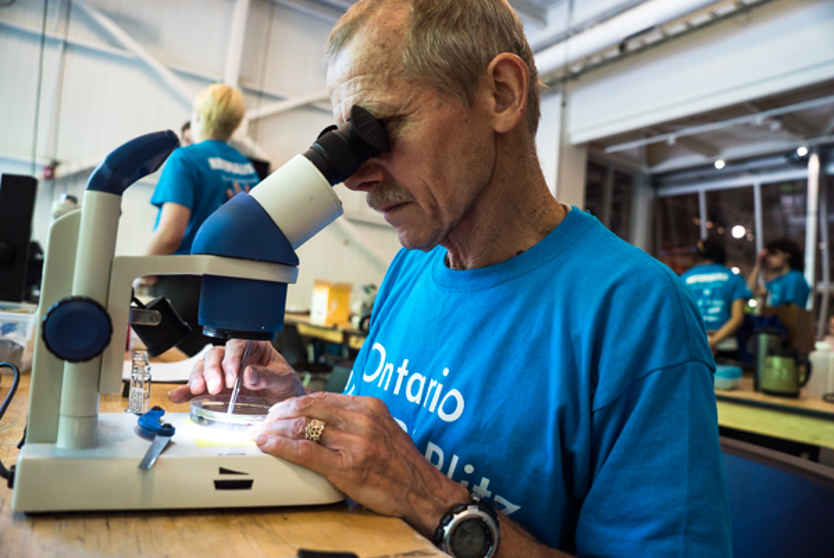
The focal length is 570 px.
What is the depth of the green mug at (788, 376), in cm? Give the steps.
Opposite edges: (761, 373), (810, 373)
Real size ~ 19.4 cm
Size in pixels = 810 - 761 = 49 px
Distance = focal length * real size / size in pixels = 570 * 19.4 / 49 = 225.7 cm
